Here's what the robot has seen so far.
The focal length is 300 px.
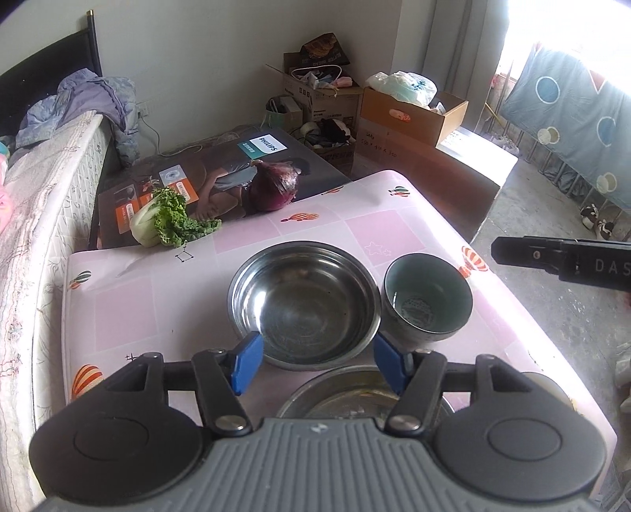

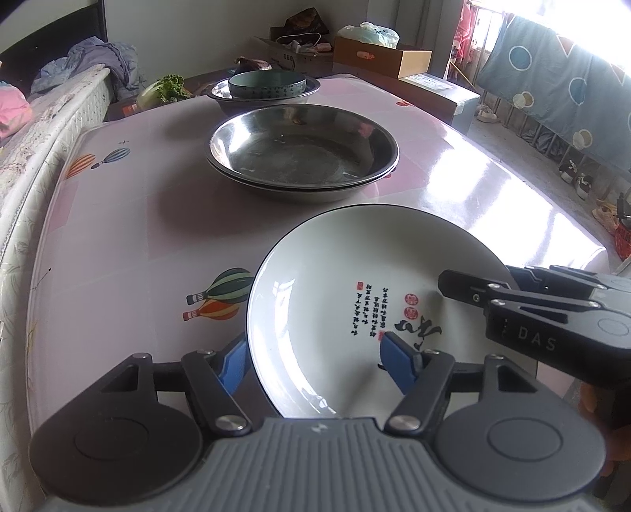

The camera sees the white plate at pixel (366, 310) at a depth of eighteen centimetres.
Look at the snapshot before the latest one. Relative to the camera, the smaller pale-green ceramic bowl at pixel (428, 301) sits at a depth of thirty-seven centimetres.
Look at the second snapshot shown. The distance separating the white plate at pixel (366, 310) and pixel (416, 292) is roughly four centimetres.
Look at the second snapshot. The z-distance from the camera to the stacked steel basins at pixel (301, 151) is thirty-two centimetres.
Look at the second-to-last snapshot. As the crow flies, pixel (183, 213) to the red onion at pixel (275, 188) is seventeen centimetres.
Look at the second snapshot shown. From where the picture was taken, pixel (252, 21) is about one hundred thirty-two centimetres away.
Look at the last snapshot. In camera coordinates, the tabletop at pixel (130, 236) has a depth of twenty-three centimetres.
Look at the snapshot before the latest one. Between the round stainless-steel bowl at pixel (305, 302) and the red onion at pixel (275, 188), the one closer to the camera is the round stainless-steel bowl.
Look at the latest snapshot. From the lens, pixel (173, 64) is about one hundred thirty-one centimetres away.
